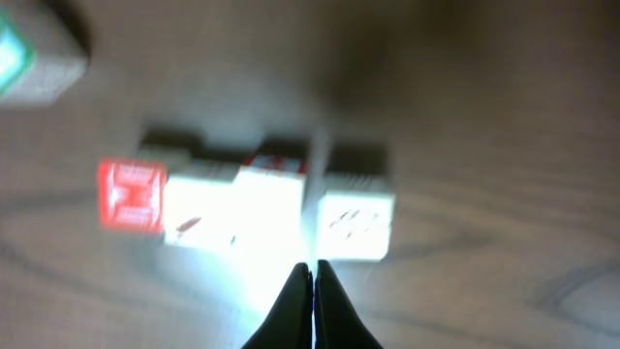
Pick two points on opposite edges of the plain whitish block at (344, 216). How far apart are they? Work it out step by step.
Actual size ≈ 3.2 cm
Endpoints: (318, 215), (392, 218)
Apparent size = √((392 - 318)² + (218 - 215)²) = 74 px
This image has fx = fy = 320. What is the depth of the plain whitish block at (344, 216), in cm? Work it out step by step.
Distance from the camera = focal length · actual size / apparent size = 320 · 3.2 / 74 = 13.8 cm
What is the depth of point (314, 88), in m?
0.15
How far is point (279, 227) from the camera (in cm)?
14.0
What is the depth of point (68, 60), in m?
0.14
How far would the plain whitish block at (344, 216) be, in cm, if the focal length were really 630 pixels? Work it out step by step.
Distance from the camera = focal length · actual size / apparent size = 630 · 3.2 / 74 = 27.2 cm
